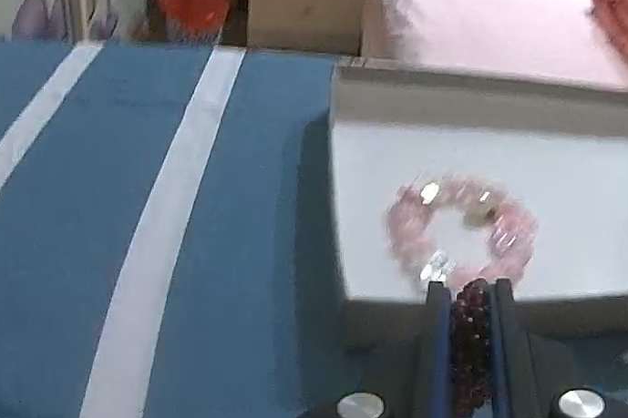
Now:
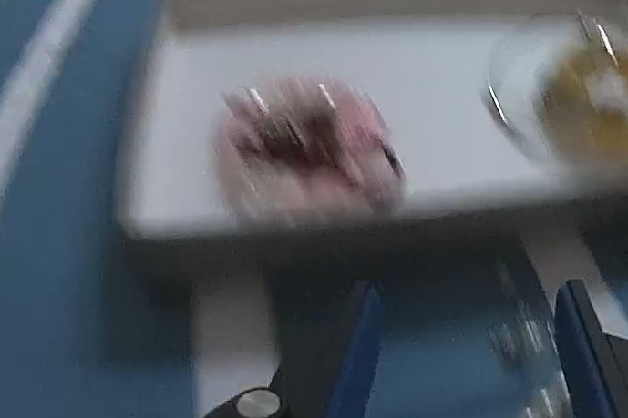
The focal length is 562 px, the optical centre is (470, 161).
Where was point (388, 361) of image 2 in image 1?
hidden
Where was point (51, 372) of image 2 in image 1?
[251, 406]
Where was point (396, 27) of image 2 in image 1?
[525, 134]
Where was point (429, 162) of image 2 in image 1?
[564, 259]
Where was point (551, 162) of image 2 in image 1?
out of view
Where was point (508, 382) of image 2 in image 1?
out of view
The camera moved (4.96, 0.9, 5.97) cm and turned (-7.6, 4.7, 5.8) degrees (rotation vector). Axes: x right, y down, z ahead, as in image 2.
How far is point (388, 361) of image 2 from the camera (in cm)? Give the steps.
Same point in image 1: hidden, so can't triangulate
Depth ≈ 18.1 cm
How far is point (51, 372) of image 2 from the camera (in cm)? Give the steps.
Same point in image 1: (251, 406)
Lens distortion: too large to triangulate
Depth ≈ 14.3 cm
